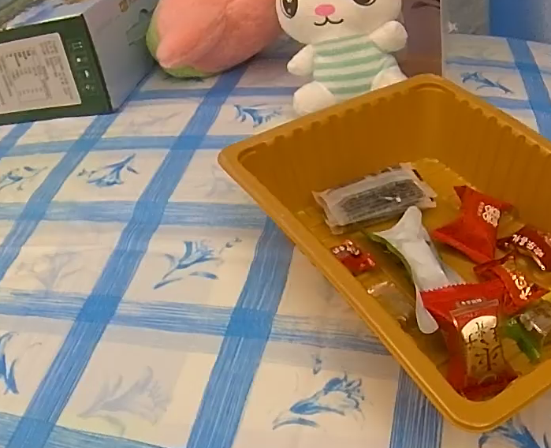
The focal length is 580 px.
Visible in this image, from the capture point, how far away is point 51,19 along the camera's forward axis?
59.4cm

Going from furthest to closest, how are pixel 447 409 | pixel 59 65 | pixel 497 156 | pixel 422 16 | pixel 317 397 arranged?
1. pixel 59 65
2. pixel 422 16
3. pixel 497 156
4. pixel 317 397
5. pixel 447 409

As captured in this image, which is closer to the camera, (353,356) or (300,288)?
(353,356)

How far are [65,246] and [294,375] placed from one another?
0.24 m

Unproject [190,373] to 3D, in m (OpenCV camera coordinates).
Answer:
(-0.053, 0.093, 0.360)

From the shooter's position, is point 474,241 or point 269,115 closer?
point 474,241

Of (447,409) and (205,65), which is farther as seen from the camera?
(205,65)

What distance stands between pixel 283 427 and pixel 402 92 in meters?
0.29

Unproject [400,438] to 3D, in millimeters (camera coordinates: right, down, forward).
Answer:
(72, 115, 308)

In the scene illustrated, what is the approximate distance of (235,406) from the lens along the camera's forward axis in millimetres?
337

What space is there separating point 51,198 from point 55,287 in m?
0.13

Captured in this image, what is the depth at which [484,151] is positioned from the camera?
0.45 metres

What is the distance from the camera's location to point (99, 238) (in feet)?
1.57

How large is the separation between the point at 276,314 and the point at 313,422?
0.292 ft

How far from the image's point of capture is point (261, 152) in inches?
17.13

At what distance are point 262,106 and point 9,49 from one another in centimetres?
29.6

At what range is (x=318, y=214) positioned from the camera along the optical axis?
459 millimetres

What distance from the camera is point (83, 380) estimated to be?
1.191 feet

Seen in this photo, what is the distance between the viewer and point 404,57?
60.8 centimetres

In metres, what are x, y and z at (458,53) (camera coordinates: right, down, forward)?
(0.231, -0.222, 0.700)

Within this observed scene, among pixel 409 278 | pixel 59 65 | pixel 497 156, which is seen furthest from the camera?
pixel 59 65

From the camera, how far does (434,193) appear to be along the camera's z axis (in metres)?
0.45

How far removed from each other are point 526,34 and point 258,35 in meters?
0.38
